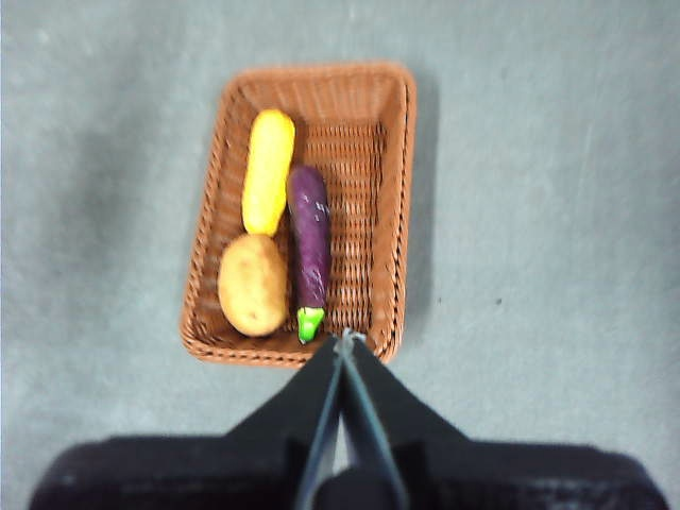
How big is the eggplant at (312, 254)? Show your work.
Real size ≈ 15.6 cm
Opposite edges: (305, 165), (318, 330)
Size in the image = √((318 - 305)² + (330 - 165)²) = 166 px
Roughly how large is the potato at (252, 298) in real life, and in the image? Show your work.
Real size ≈ 9.0 cm
Opposite edges: (252, 235), (252, 336)
Size in the image = 336 - 235 = 101 px
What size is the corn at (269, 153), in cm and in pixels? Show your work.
Real size ≈ 12.8 cm
Opposite edges: (259, 234), (276, 110)
Size in the image = √((276 - 259)² + (234 - 110)²) = 125 px
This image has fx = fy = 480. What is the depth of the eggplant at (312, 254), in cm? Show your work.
Distance from the camera = focal length · real size / size in the image = 480 · 15.6 / 166 = 45.1 cm
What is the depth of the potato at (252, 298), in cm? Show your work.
Distance from the camera = focal length · real size / size in the image = 480 · 9.0 / 101 = 42.8 cm
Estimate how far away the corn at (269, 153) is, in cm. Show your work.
Distance from the camera = focal length · real size / size in the image = 480 · 12.8 / 125 = 49.2 cm
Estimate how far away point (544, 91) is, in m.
0.494
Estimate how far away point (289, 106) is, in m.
0.497
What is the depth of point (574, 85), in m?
0.490
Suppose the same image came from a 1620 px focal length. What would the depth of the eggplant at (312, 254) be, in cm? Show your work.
Distance from the camera = focal length · real size / size in the image = 1620 · 15.6 / 166 = 152.2 cm
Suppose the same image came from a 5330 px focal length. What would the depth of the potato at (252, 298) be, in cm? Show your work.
Distance from the camera = focal length · real size / size in the image = 5330 · 9.0 / 101 = 475.0 cm
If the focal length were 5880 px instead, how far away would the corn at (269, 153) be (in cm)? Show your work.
Distance from the camera = focal length · real size / size in the image = 5880 · 12.8 / 125 = 602.1 cm
